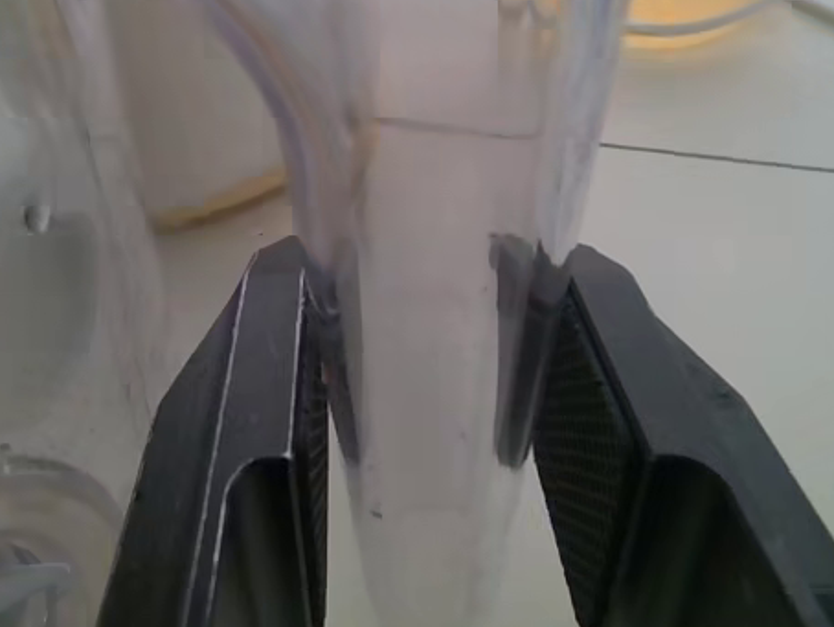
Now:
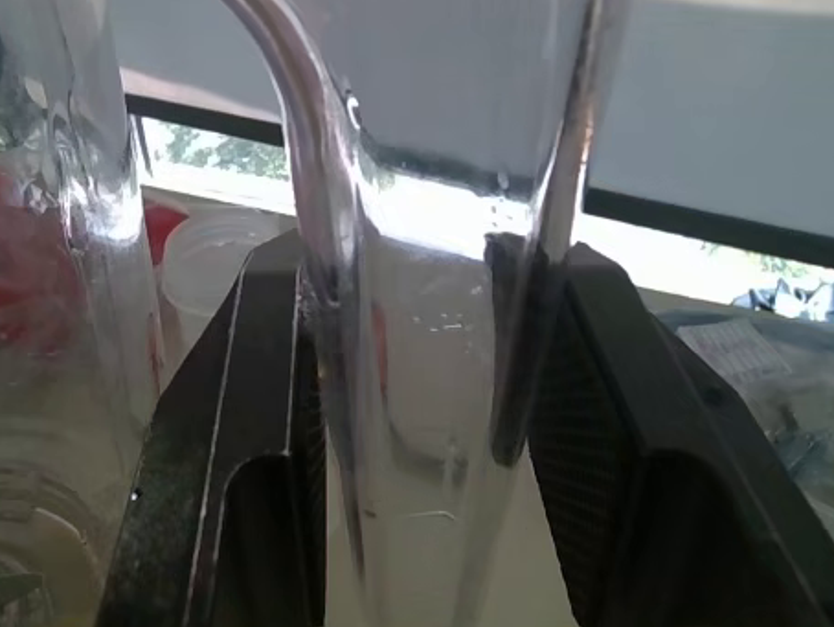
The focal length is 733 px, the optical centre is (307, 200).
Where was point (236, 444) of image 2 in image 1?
on the gripper
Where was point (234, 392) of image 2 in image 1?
on the gripper
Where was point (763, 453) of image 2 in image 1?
on the gripper
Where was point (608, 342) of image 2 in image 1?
on the gripper
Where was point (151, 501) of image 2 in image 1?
on the gripper
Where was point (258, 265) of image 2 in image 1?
on the gripper
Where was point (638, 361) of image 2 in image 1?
on the gripper
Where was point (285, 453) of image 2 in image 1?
on the gripper
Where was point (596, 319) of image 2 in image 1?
on the gripper
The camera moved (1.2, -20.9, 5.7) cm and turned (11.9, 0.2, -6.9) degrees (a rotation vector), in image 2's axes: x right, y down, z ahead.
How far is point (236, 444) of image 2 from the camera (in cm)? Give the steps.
Same point in image 1: it moves with the camera, so can't triangulate
Estimated depth ≈ 6.1 cm
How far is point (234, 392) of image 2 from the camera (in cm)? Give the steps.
Same point in image 1: it moves with the camera, so can't triangulate
Estimated depth ≈ 6.5 cm
